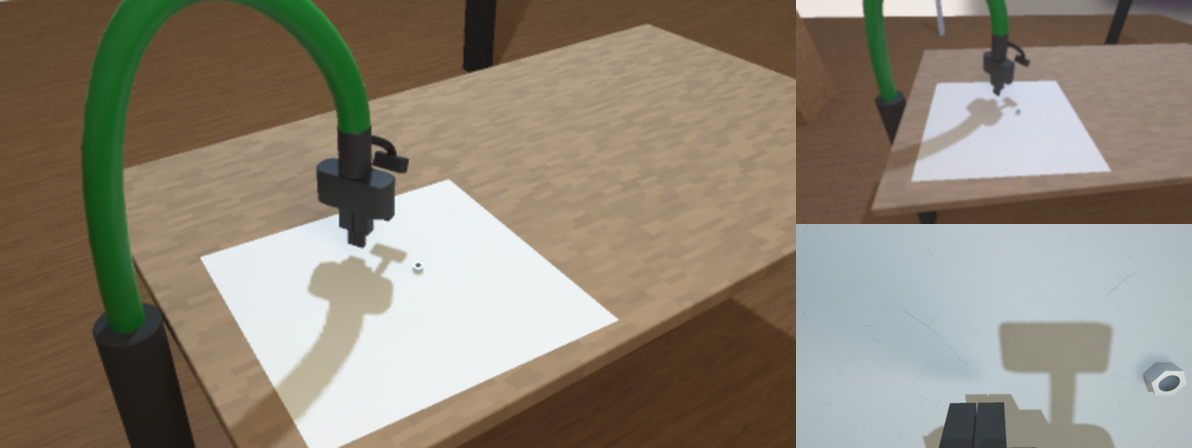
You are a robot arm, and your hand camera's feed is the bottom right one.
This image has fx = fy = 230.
Q: For this image, determine the depth of the nut. Use millimeters. Answer in JSON.
A: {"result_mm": 127}
Q: The nut sits on which side of the fingers, left or right? Answer in JSON.
A: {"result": "right"}
